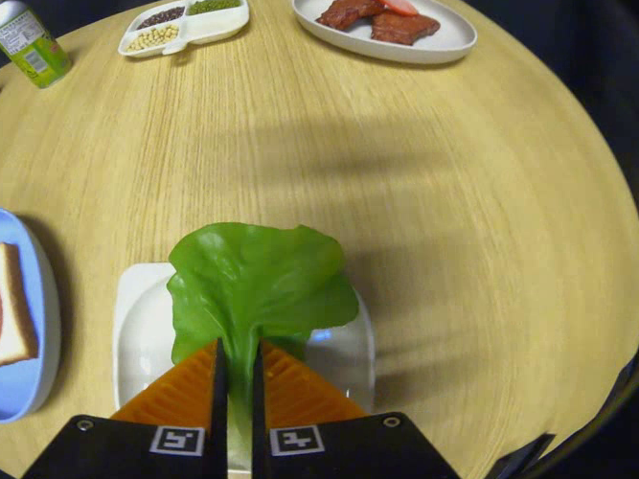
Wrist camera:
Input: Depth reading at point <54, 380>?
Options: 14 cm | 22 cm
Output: 14 cm
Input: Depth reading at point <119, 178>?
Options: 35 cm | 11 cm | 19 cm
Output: 19 cm
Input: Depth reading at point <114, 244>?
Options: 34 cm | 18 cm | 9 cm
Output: 18 cm
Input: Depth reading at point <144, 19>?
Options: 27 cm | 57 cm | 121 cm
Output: 27 cm
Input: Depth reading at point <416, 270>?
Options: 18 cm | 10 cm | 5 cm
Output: 18 cm
